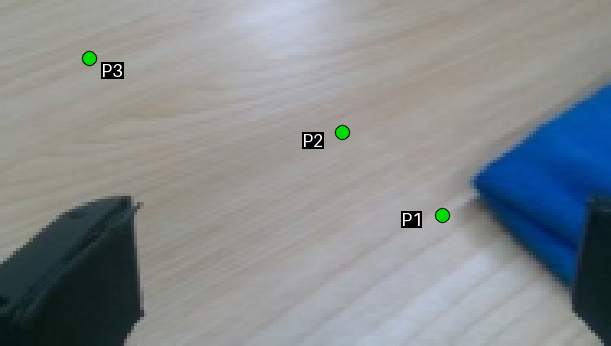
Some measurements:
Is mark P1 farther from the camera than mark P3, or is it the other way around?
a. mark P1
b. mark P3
b.
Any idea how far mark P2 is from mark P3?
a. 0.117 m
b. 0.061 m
a.
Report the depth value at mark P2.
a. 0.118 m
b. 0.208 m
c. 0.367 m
b.
